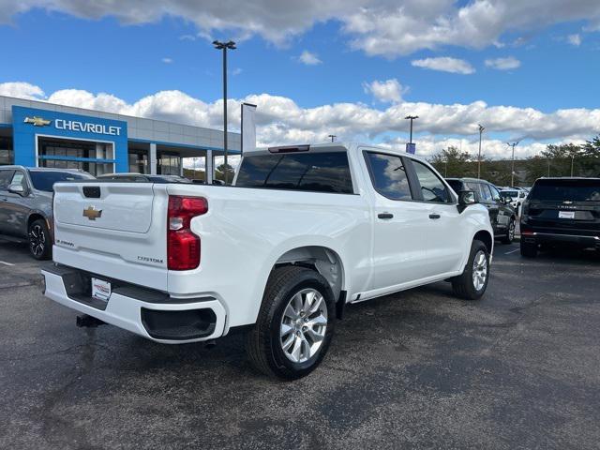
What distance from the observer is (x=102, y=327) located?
4906mm

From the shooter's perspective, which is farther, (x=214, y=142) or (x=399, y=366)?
(x=214, y=142)

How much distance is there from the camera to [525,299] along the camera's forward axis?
21.8ft

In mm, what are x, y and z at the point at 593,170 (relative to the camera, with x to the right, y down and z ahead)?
(35585, -6640, 58500)

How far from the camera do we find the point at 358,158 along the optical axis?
457 centimetres

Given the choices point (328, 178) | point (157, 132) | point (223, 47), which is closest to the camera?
point (328, 178)

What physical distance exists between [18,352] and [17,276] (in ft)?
12.6

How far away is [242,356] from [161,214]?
1.71 metres

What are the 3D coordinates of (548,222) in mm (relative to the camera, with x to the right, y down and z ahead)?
(5059, -48, 9820)

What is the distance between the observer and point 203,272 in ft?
9.92

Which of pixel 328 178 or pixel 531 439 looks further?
pixel 328 178

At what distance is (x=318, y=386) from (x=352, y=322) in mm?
1773

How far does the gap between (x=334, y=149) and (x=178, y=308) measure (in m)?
2.35

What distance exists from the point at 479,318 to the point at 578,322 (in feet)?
3.61

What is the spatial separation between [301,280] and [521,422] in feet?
5.67

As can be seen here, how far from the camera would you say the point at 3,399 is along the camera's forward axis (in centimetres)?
330

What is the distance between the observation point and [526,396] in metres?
3.50

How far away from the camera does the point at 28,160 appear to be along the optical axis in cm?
3020

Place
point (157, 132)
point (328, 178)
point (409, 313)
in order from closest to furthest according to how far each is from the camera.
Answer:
point (328, 178) < point (409, 313) < point (157, 132)

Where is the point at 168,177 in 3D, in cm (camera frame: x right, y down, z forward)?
(-382, -137, 1400)

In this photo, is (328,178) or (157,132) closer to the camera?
(328,178)

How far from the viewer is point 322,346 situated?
3908 millimetres

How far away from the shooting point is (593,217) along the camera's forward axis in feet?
30.4
